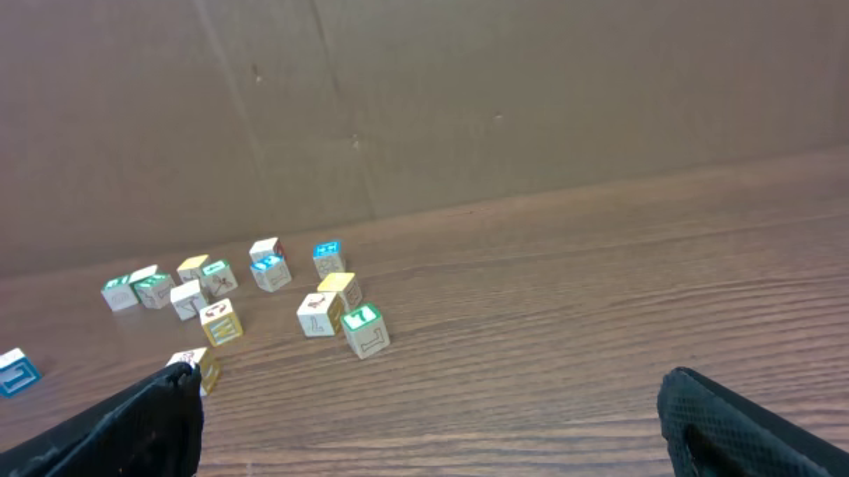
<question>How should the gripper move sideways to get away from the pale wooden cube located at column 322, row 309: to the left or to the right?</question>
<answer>Right.</answer>
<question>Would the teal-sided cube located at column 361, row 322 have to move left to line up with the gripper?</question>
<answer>No.</answer>
